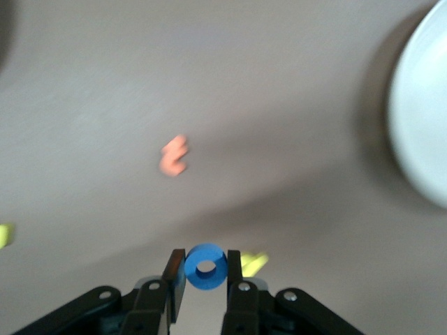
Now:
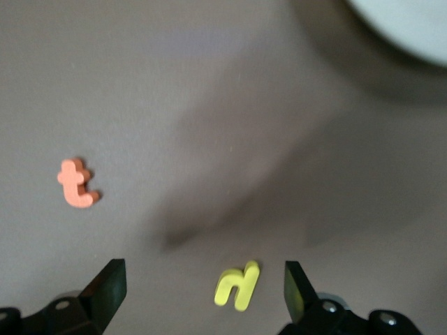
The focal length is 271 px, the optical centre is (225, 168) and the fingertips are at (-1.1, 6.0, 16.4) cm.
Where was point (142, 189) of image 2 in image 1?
[212, 170]
